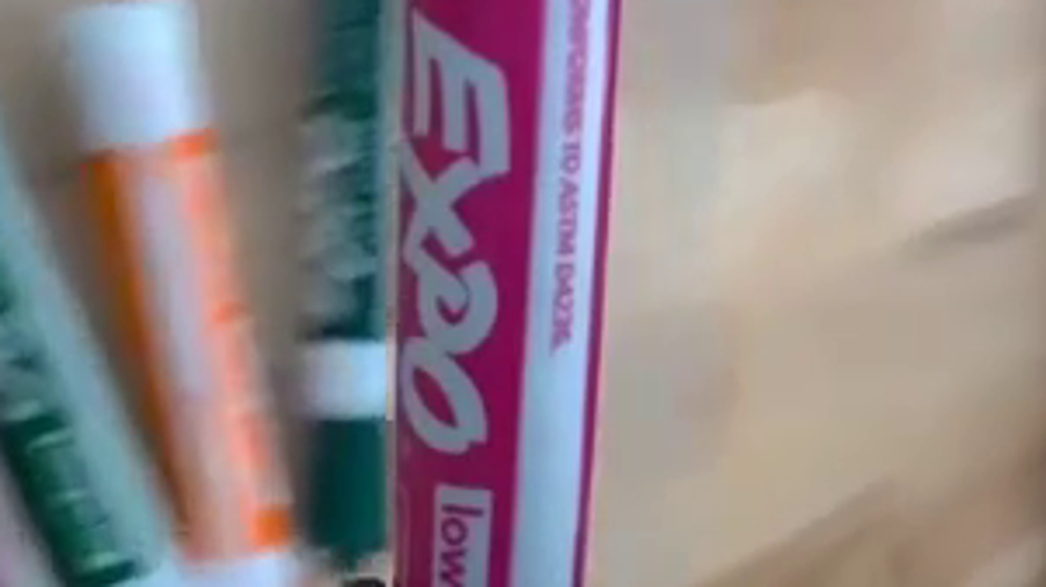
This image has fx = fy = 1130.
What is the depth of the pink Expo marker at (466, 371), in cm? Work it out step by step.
True size ~ 1.5 cm
Edge pixels: (394, 368), (596, 377)
Apparent size = sqrt((596 - 394)**2 + (377 - 368)**2) = 202 px
Distance from the camera = focal length * true size / apparent size = 1130 * 1.5 / 202 = 8.4 cm
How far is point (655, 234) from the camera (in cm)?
27.7
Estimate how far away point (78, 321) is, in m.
0.176
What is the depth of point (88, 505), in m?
0.166
